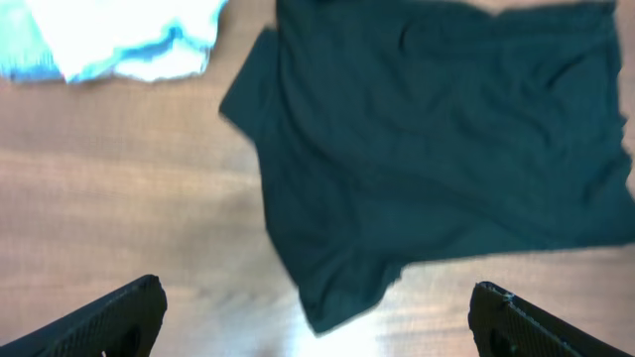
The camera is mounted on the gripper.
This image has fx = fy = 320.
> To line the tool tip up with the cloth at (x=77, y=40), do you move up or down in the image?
In the picture, up.
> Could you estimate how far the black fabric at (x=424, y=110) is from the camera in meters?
0.474 m or so.
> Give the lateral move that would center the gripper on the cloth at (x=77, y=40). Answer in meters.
That's 0.280 m left.
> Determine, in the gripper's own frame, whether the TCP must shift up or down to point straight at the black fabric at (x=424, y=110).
Go down.
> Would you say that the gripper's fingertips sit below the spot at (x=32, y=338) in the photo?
No.
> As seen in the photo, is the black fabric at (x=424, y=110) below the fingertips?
No.
